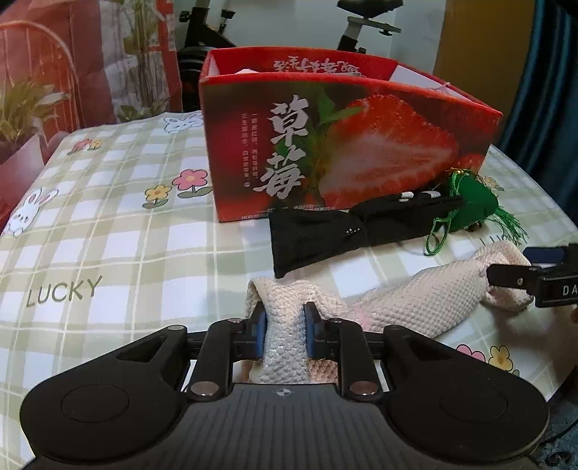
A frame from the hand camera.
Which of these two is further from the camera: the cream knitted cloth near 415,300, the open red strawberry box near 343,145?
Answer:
open red strawberry box
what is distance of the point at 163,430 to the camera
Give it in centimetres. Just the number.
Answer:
4.2
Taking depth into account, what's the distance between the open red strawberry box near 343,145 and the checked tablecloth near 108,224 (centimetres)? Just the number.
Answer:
23.7
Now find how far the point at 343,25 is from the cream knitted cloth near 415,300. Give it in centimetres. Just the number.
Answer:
132.6
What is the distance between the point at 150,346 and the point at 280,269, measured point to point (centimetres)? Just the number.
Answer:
12.3
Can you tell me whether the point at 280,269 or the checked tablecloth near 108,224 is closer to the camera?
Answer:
point at 280,269
